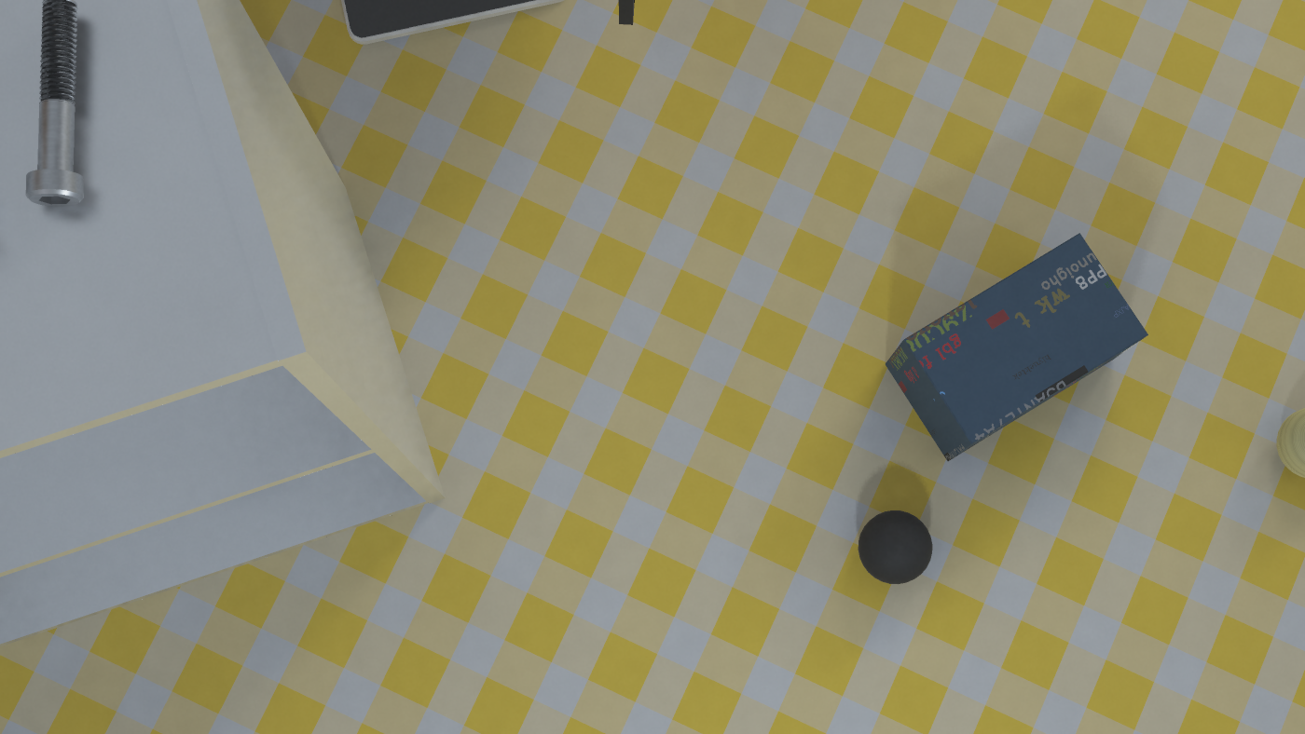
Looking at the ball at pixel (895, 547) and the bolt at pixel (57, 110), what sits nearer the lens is the bolt.
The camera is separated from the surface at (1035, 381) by 98.3 cm.
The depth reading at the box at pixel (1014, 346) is 98.7 cm.
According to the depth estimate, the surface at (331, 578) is 103.4 cm from the camera.
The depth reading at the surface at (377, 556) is 103.7 cm.
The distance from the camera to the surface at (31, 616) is 101.8 cm.
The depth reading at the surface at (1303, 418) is 102.3 cm.
